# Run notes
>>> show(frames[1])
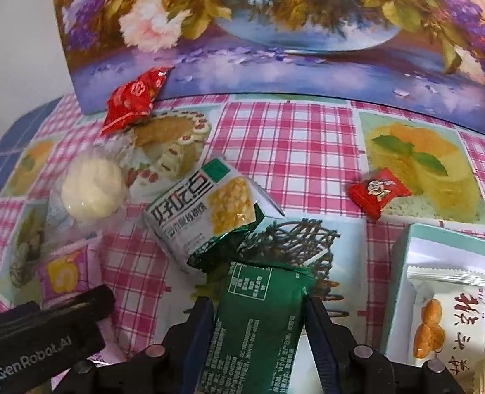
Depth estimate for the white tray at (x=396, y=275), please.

Looking through the camera, the white tray at (x=396, y=275) is about 4.2 inches away.

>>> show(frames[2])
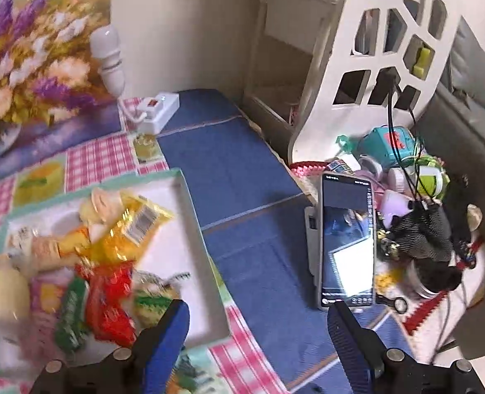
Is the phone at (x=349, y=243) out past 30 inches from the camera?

No

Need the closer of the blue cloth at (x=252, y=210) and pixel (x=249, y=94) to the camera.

The nearer to the camera, of the blue cloth at (x=252, y=210) and pixel (x=249, y=94), is the blue cloth at (x=252, y=210).

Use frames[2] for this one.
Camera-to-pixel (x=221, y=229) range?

Along the camera's viewing axis, pixel (x=221, y=229) is 12.6 inches out.

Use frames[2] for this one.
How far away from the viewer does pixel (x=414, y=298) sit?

Pixel (x=414, y=298) has a depth from the camera of 11.1 inches.

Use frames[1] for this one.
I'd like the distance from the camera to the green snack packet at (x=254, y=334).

The distance from the camera to the green snack packet at (x=254, y=334) is 3.6 inches.

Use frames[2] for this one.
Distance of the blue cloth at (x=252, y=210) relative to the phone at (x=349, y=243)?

In the real scene, the phone at (x=349, y=243) and the blue cloth at (x=252, y=210) are separated by 5.4 inches, point to point.

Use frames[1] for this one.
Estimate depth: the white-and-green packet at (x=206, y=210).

Seen from the camera, the white-and-green packet at (x=206, y=210) lies at a depth of 5.7 inches.

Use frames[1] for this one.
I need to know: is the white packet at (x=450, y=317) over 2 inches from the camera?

Yes

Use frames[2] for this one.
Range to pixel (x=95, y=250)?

Seen from the camera, pixel (x=95, y=250) lies at a depth of 9.6 inches.

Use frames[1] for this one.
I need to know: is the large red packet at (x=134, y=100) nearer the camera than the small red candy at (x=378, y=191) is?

No

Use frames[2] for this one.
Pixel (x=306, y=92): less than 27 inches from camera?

Yes

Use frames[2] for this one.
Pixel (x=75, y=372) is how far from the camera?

Pixel (x=75, y=372) appears at a camera distance of 2.3 inches.

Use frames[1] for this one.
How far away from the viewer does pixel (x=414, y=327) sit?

The estimated depth of pixel (x=414, y=327) from the camera is 3.7 inches.

